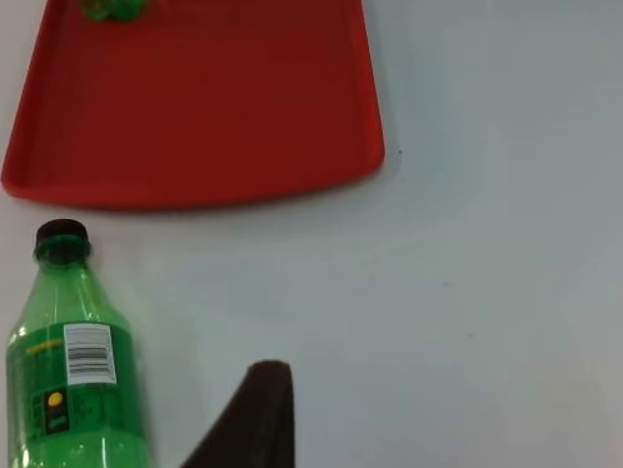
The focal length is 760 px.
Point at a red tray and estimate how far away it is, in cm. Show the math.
Location: (234, 94)
Edge pixels: (28, 69), (363, 22)
Size in pixels = √((363 − 28)² + (69 − 22)²) = 338 px
Actual size ≈ 26.1 cm
Distance from the camera = focal length × actual size / size in pixels = 760 × 26.1 / 338 = 58.7 cm
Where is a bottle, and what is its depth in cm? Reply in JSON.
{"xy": [75, 431], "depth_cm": 35.4}
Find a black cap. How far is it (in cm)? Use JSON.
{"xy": [54, 228], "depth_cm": 44.3}
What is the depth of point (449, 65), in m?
0.592
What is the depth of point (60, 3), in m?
0.647
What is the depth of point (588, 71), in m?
0.582
